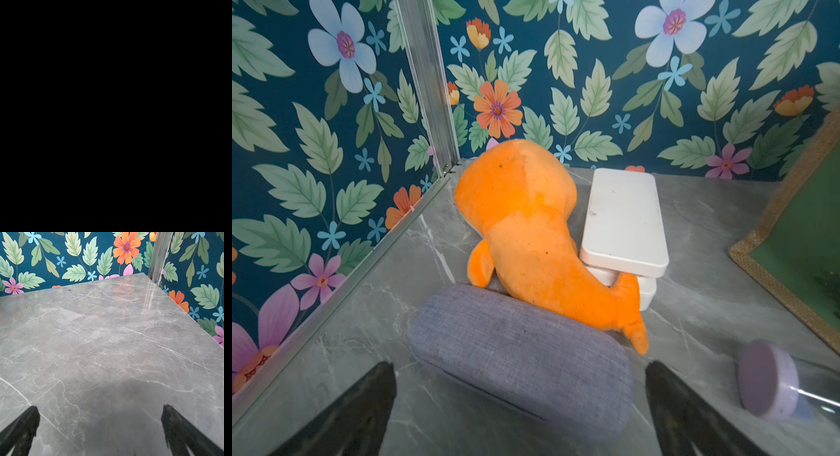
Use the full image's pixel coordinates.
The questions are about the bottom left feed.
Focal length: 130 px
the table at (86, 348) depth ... 9 in
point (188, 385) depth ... 8 in
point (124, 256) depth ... 15 in
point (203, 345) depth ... 10 in
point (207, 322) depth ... 13 in
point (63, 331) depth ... 10 in
